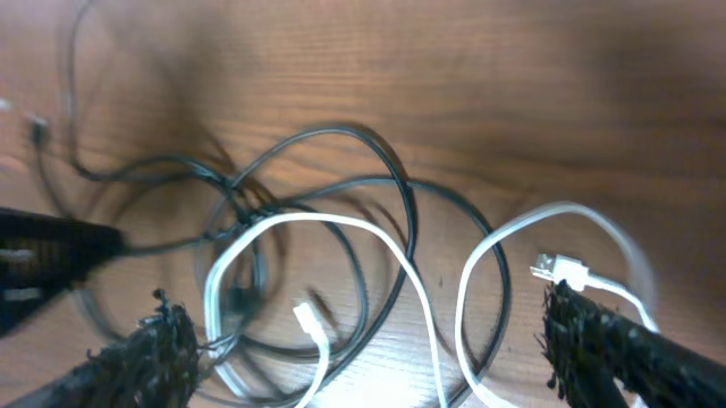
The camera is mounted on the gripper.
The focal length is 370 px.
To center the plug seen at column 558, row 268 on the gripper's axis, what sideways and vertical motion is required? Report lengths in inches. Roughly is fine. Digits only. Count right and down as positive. 4, 2
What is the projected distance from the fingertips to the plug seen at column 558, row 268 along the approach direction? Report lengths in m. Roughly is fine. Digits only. 0.10
